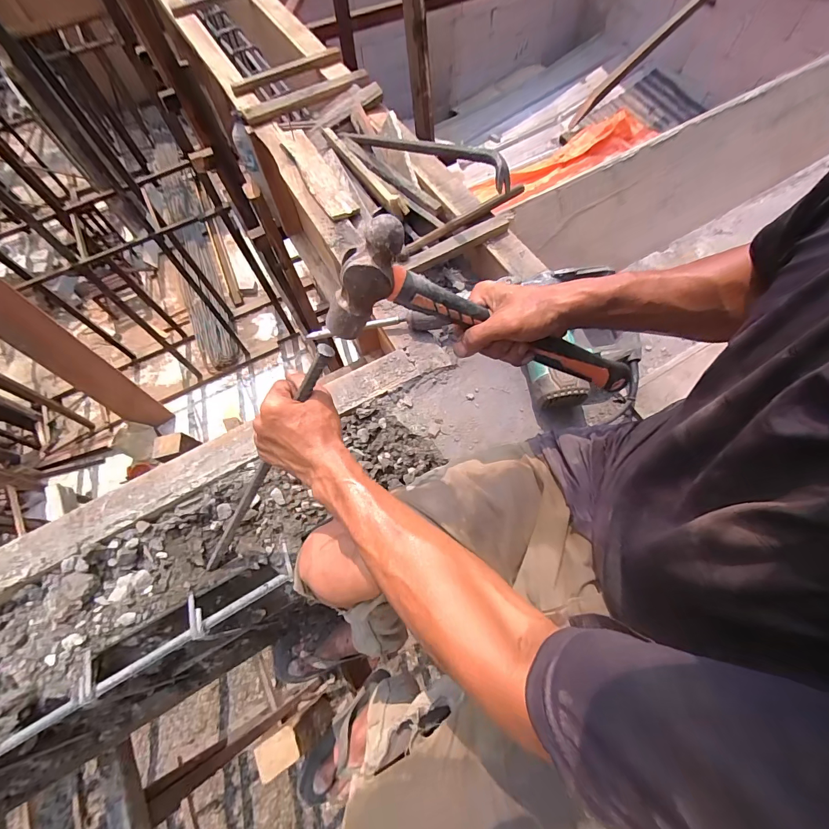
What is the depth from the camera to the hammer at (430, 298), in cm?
40.1
